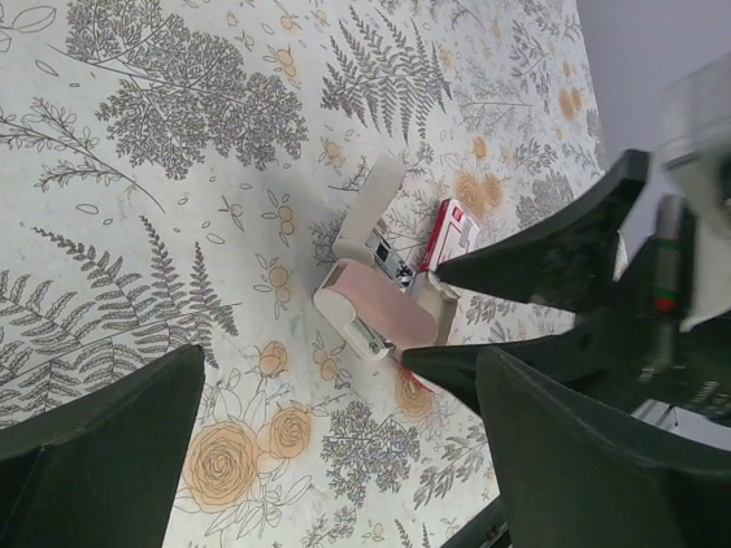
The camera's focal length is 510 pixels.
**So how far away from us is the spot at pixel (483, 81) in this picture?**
Roughly 47.4cm from the viewpoint.

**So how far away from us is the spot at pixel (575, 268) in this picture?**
Roughly 25.2cm from the viewpoint.

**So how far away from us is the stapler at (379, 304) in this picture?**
Roughly 27.4cm from the viewpoint.

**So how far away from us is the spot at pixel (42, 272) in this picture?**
Roughly 19.1cm from the viewpoint.

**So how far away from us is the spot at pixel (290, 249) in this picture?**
Roughly 28.0cm from the viewpoint.

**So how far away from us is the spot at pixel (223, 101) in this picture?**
Roughly 26.4cm from the viewpoint.

